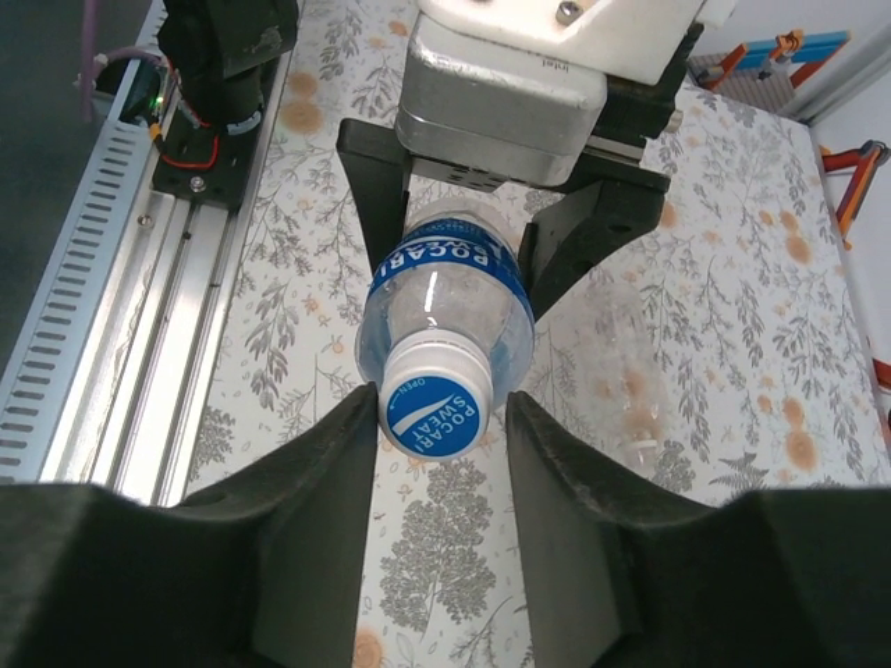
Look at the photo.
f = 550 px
Q: Considering only the image's vertical axis, to reach the cap at (436,404), which way does the bottle need to move?
(1) up
(2) down
A: 2
Q: Suppose the gripper extends 17 millimeters forward. Do the fingertips end up short of the point level with the bottle?
(1) Yes
(2) No
A: 1
